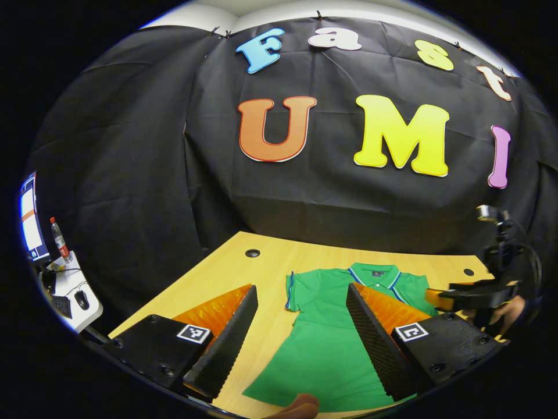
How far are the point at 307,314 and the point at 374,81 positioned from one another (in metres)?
0.85

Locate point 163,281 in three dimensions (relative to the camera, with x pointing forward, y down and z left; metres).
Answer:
(0.698, 0.373, 0.567)

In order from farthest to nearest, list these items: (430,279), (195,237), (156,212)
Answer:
1. (195,237)
2. (156,212)
3. (430,279)

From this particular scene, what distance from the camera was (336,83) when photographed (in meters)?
0.51

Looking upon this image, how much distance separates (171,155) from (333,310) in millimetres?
820

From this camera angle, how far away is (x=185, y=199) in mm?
745

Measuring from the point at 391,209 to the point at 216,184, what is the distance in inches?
26.92

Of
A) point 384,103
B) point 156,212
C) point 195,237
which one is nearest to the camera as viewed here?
point 384,103

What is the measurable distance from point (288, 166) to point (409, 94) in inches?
21.90

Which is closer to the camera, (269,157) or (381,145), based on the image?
(381,145)

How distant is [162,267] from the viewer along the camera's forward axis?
0.69 m

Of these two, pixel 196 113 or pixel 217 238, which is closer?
pixel 196 113

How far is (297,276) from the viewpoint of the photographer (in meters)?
0.50

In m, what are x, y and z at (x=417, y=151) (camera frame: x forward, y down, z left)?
(0.462, -0.226, -0.446)

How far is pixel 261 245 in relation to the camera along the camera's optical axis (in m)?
0.68

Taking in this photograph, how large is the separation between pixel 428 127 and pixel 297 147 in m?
0.48

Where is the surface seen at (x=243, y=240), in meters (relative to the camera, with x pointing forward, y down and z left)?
(0.723, 0.136, 0.144)

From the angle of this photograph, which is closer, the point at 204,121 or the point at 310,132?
the point at 310,132

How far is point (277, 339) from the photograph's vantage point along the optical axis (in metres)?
0.29

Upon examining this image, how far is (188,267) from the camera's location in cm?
80.6

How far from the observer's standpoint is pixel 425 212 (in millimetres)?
497

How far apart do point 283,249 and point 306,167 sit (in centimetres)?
33.9

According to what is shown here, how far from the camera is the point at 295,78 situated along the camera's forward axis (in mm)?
557
